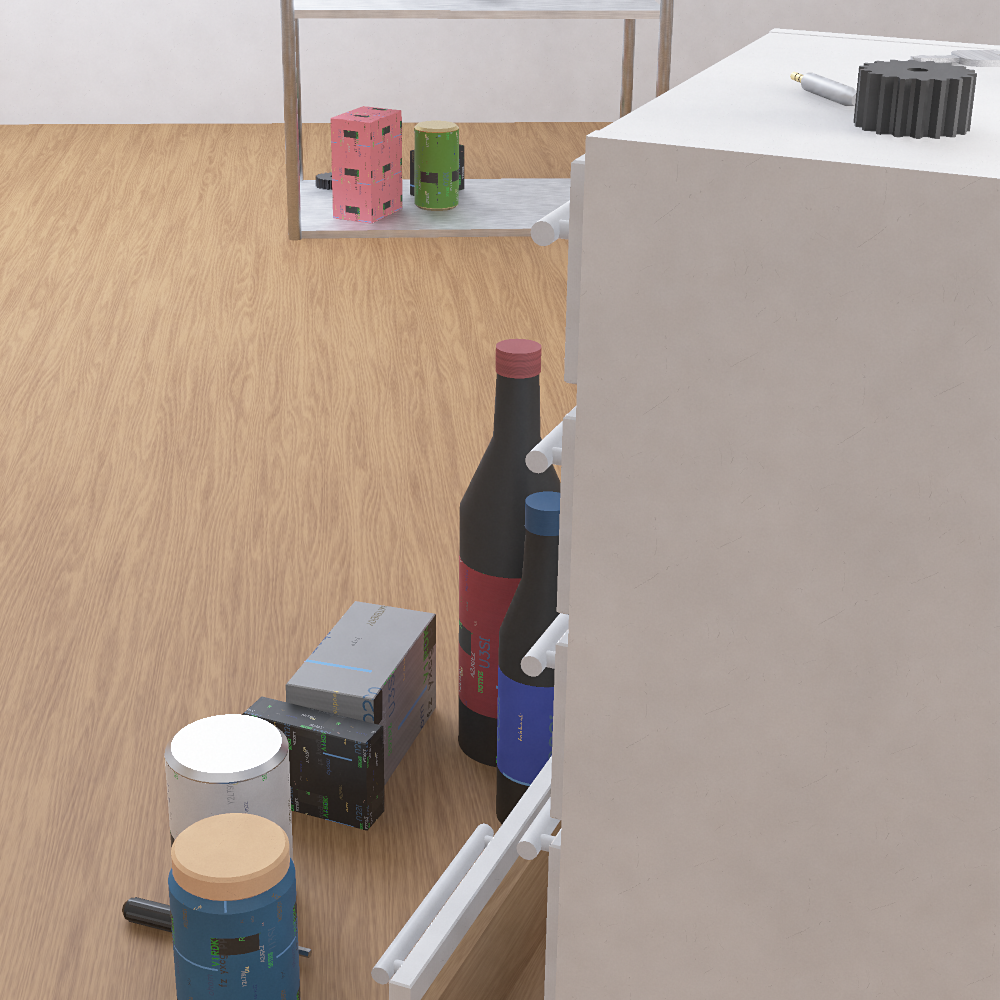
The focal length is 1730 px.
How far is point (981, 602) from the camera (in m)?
0.647
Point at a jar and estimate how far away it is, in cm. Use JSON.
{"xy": [234, 911], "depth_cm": 91.3}
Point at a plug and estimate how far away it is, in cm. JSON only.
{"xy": [826, 88], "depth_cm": 70.5}
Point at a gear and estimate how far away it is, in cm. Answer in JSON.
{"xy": [914, 98], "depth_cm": 64.2}
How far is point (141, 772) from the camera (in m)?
1.213
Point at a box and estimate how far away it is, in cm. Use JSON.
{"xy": [374, 674], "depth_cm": 118.1}
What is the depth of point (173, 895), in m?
0.926
